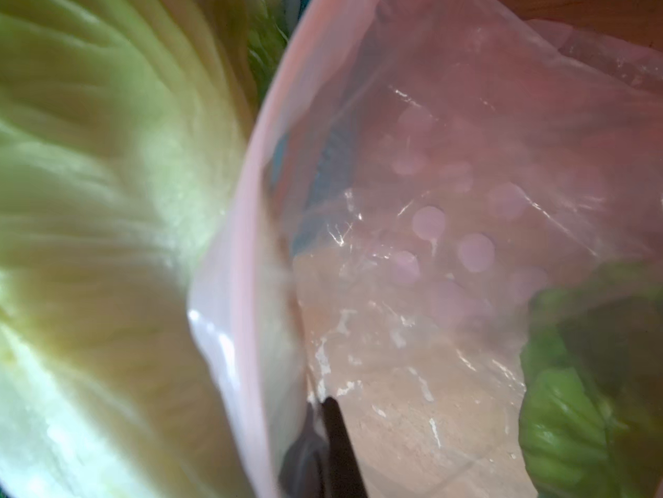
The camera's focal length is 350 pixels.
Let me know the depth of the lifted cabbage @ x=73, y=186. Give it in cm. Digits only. 6.4
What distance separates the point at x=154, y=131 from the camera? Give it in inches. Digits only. 2.6
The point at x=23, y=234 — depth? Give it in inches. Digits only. 2.5
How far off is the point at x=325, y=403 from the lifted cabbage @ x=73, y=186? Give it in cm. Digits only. 7.2
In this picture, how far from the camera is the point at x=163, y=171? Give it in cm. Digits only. 6.9
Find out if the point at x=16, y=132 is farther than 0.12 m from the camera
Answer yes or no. No.
